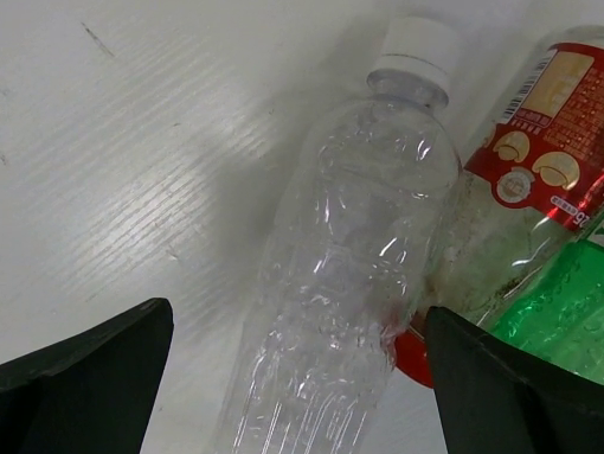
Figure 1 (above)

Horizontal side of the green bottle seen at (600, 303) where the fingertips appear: left
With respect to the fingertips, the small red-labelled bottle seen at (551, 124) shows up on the right side of the frame.
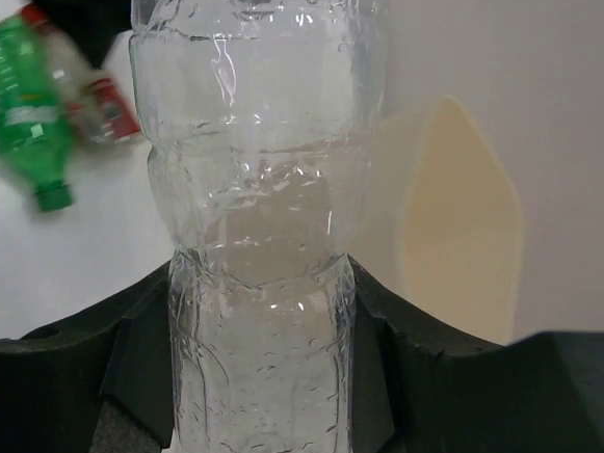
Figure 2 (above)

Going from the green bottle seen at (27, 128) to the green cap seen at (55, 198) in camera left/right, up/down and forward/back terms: 0.8 cm right, 5.5 cm down and 2.6 cm forward.
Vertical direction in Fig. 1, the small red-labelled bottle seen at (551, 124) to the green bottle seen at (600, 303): down.
